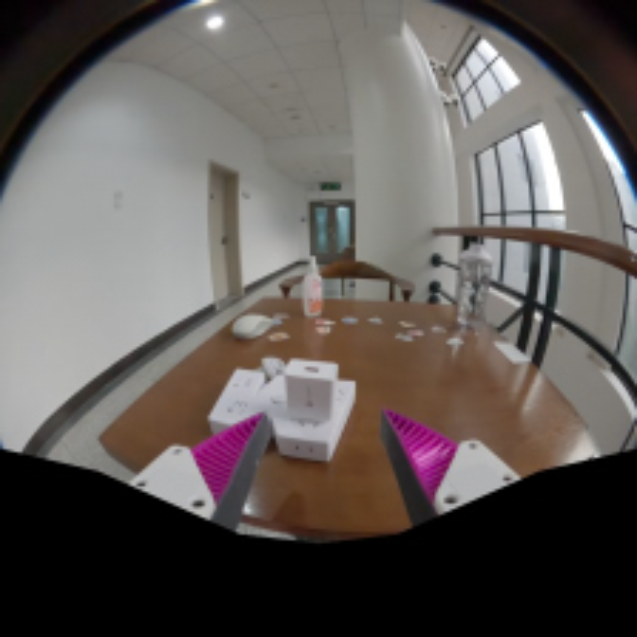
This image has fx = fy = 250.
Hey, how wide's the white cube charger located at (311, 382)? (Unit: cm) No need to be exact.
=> Best guess: 4 cm.
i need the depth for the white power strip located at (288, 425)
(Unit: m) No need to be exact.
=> Maybe 0.22 m.
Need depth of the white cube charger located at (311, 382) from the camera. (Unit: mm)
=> Around 205 mm.
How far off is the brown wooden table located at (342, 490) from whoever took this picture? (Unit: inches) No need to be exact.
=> I'd estimate 7 in.
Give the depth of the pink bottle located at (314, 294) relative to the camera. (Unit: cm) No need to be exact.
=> Looks like 59 cm.
